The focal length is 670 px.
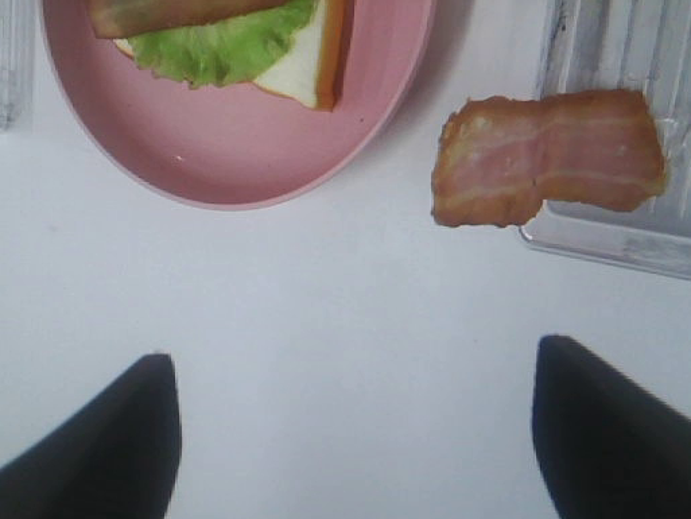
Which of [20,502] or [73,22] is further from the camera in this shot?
[73,22]

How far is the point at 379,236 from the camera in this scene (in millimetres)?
324

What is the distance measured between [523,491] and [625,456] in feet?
0.828

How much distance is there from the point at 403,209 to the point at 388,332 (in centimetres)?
6.1

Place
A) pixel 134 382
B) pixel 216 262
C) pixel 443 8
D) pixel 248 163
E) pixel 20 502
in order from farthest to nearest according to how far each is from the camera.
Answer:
pixel 216 262
pixel 248 163
pixel 443 8
pixel 134 382
pixel 20 502

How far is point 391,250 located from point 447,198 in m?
0.114

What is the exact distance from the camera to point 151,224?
1.216 ft

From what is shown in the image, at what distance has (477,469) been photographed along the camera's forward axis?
0.328m

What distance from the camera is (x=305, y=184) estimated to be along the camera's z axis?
300 millimetres

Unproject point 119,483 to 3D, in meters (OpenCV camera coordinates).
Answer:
(-0.031, 0.030, 0.094)

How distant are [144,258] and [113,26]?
125 millimetres

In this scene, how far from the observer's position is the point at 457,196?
0.213 m

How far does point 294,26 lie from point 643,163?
0.516 feet

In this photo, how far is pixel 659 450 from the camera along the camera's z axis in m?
0.083

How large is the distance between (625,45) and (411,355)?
0.547ft

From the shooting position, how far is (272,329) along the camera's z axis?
0.355 metres

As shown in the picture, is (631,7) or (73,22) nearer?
(631,7)

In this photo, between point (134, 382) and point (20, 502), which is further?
point (134, 382)

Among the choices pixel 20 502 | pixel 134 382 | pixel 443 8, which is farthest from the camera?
pixel 443 8

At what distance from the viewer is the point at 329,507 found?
36.2cm

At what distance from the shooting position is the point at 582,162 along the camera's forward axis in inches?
10.74

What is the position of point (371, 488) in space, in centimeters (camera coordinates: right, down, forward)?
(1.3, 11.6, 35.1)

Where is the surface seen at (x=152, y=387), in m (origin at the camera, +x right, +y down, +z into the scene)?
(-0.030, 0.020, 0.106)
